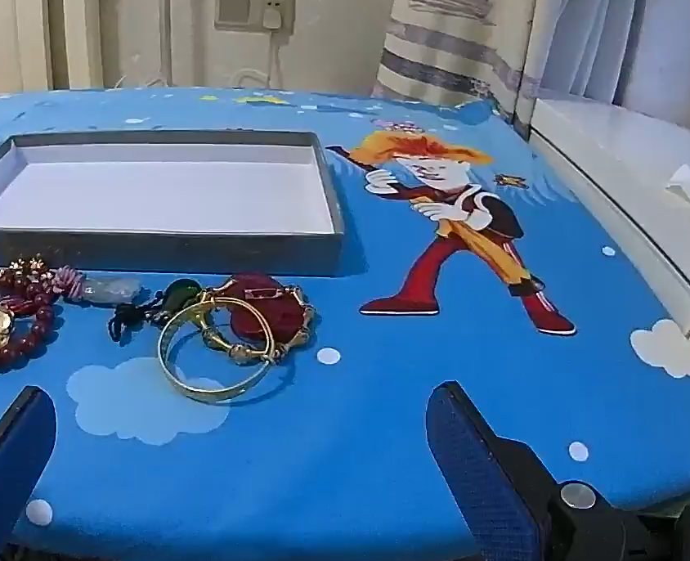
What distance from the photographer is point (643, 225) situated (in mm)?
387

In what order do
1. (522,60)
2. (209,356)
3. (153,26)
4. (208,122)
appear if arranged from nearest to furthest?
(209,356) → (208,122) → (522,60) → (153,26)

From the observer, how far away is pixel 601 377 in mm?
283

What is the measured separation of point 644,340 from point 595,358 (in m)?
0.058

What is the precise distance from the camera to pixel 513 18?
1.970 feet

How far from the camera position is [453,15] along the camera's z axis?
72.8cm

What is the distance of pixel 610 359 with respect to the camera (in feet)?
0.973

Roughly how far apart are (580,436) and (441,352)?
95 mm

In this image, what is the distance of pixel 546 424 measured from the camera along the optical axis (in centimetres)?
25.0

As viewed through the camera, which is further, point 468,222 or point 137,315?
point 468,222

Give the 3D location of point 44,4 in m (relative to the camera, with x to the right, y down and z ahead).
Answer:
(-0.633, -0.615, 0.841)

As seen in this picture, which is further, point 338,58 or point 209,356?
point 338,58

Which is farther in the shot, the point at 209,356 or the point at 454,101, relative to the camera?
the point at 454,101

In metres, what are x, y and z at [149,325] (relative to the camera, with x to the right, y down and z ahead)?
(-0.109, 0.026, 0.266)

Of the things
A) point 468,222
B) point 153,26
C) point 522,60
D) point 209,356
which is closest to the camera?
point 209,356

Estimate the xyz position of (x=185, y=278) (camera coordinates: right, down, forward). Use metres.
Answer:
(-0.096, -0.001, 0.294)

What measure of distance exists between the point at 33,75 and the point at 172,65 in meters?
0.334

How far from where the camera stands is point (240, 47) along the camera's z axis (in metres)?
1.016

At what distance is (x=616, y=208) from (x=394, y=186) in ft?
0.717

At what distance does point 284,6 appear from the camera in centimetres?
97.4

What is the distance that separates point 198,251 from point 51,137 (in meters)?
0.231

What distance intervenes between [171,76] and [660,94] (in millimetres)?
944

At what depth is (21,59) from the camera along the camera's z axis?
0.900 meters
